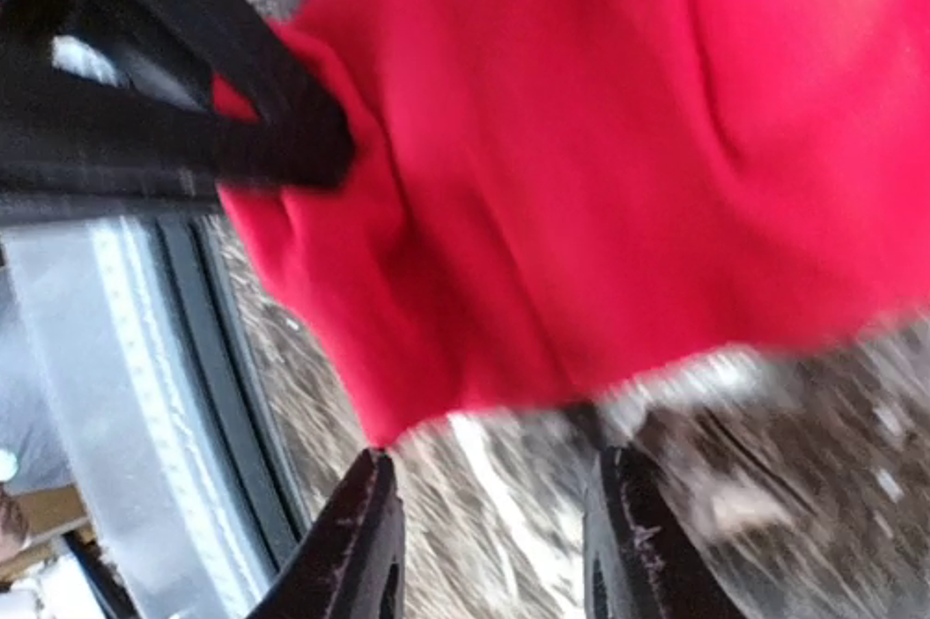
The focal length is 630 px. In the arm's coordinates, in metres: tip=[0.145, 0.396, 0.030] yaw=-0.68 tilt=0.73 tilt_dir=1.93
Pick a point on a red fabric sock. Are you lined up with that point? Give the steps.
Red fabric sock: at (692, 80)
Spot straight below the gripper: (580, 418)
Offset right in the picture ~ 0.016 m
Offset up in the picture ~ 0.052 m
Picture right, in the arm's axes = (cos(yaw), sin(yaw)) = (cos(-0.68), sin(-0.68)) = (0.778, -0.629)
Picture up, in the arm's axes = (-sin(yaw), cos(yaw)) = (0.629, 0.778)
Move = offset right * picture right + offset up * picture up = 0.016 * (0.778, -0.629) + 0.052 * (0.629, 0.778) = (0.045, 0.030) m
New position = tip + move = (0.145, 0.396) + (0.045, 0.030) = (0.190, 0.426) m
Length of the move = sqrt(0.045**2 + 0.030**2) = 0.054 m
Lined up (within 0.02 m)? 0.054 >= 0.02, so no
